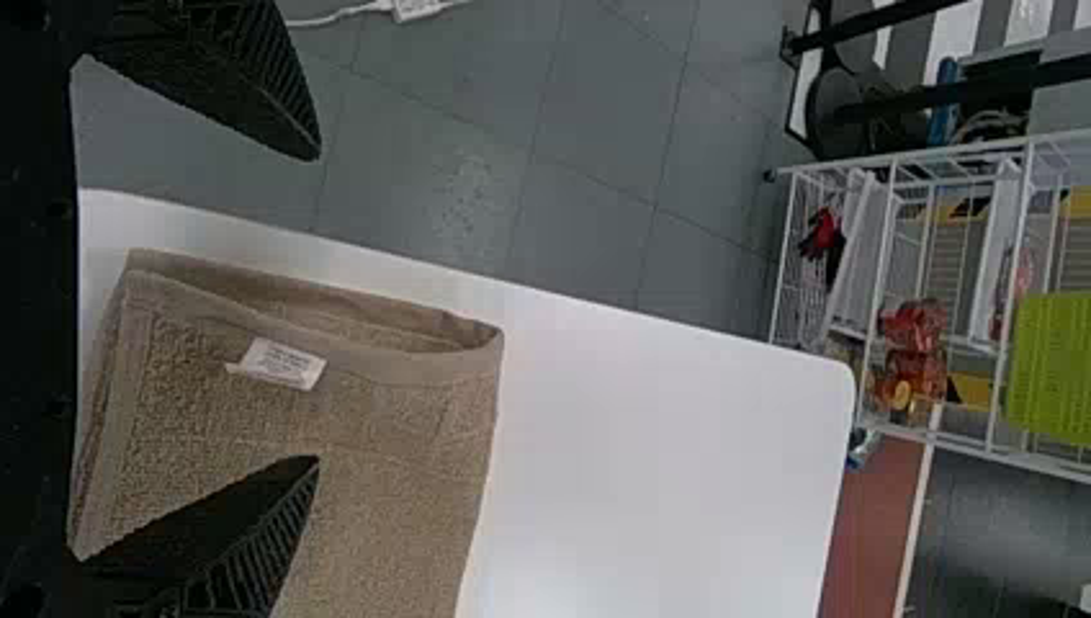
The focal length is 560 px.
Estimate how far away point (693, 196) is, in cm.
156.2
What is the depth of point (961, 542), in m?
3.004
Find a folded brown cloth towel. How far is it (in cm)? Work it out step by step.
Pixel: (397, 436)
Endpoints: (89, 407), (482, 488)
Size in pixels = √((482 − 89)² + (488 − 407)²) = 401 px
Real size ≈ 17.1 cm
Distance from the camera = focal length × real size / size in pixels = 560 × 17.1 / 401 = 23.9 cm
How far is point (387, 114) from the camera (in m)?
1.067
